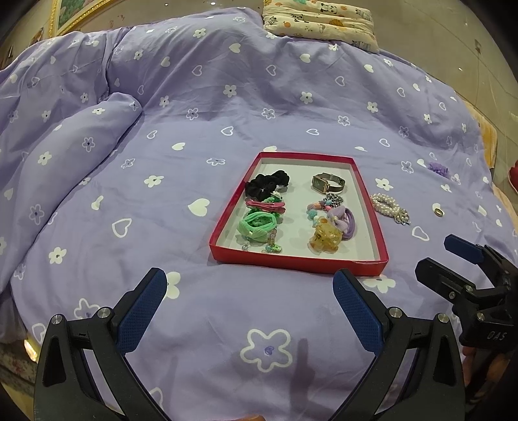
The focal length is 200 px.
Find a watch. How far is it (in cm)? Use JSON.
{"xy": [320, 180], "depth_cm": 33.3}
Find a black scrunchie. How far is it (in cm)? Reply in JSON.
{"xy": [259, 189], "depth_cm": 33.4}
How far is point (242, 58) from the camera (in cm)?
48.6
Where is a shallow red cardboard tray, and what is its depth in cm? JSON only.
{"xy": [319, 265], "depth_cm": 20.0}
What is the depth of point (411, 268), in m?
0.19
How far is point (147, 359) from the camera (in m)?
0.14
